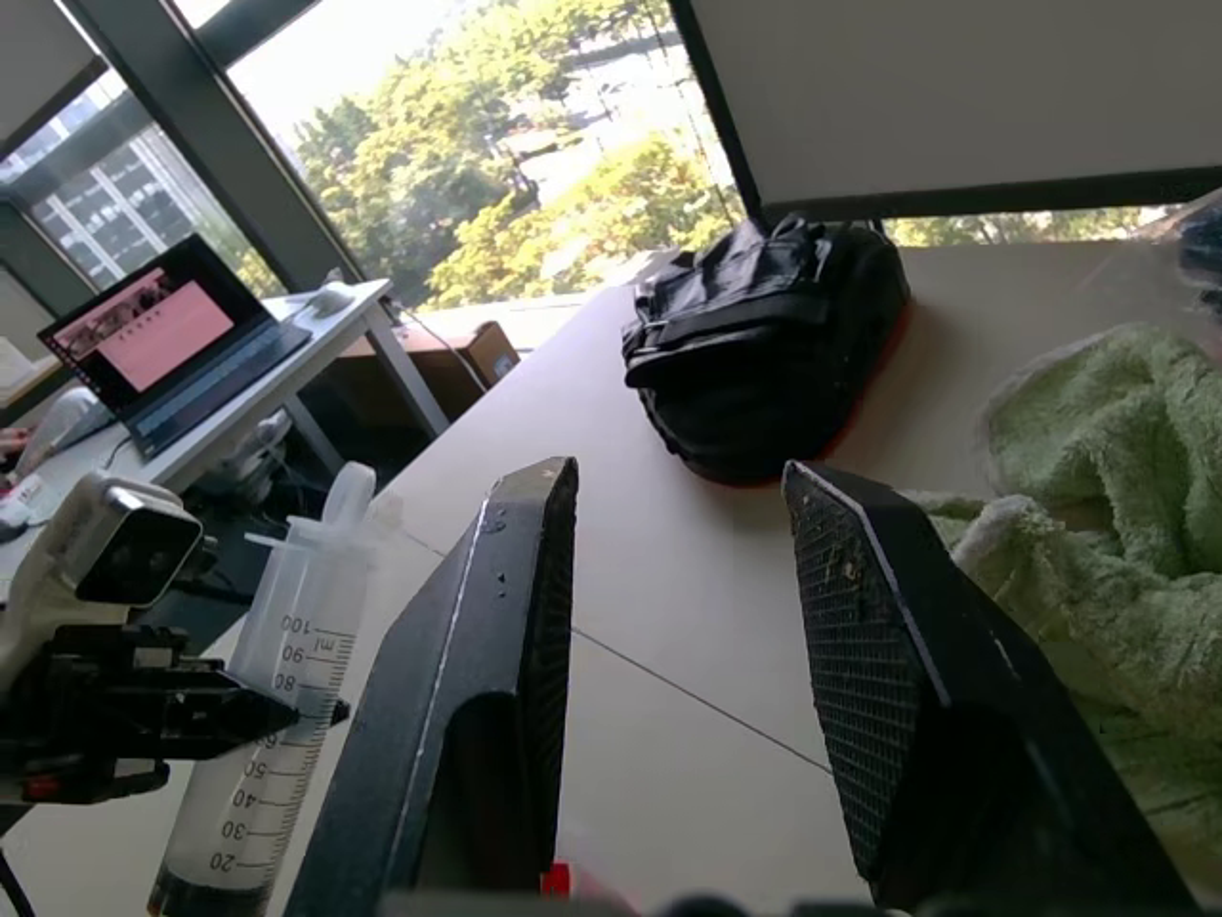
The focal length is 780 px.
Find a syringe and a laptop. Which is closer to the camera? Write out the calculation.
Syringe: pixel (243, 797), depth ≈ 28.9 cm
Laptop: pixel (167, 344), depth ≈ 110.3 cm
Comparison: 28.9 < 110.3
Closer to the camera: syringe
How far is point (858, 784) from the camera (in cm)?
7.5
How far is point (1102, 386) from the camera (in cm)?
34.2
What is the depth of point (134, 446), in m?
1.064
